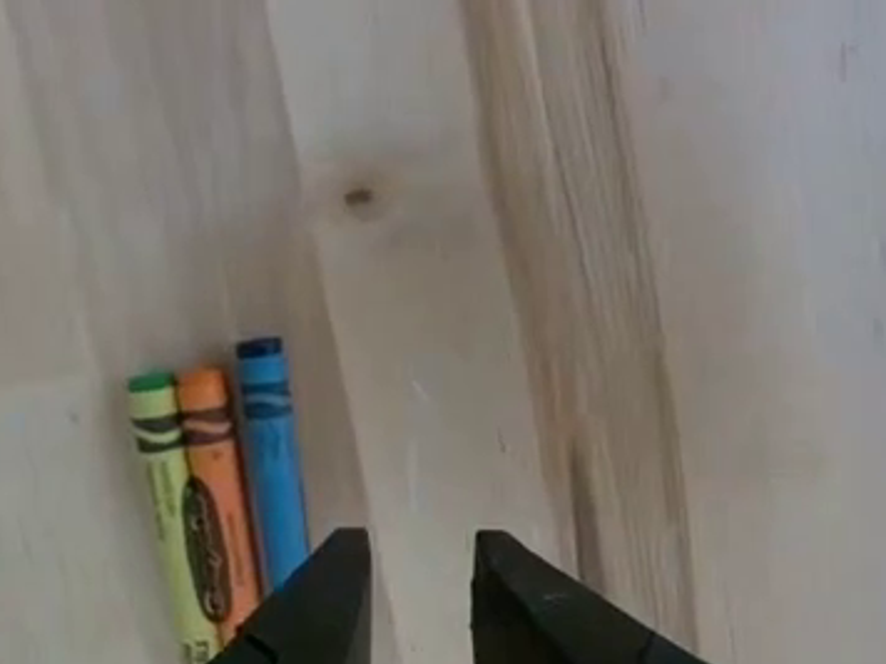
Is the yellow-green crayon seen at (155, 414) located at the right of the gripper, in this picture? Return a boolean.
False
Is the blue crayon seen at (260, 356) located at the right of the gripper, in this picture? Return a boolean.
False
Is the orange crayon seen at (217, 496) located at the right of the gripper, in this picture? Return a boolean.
False
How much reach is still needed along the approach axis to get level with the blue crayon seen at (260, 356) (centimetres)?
Approx. 4.2 cm.
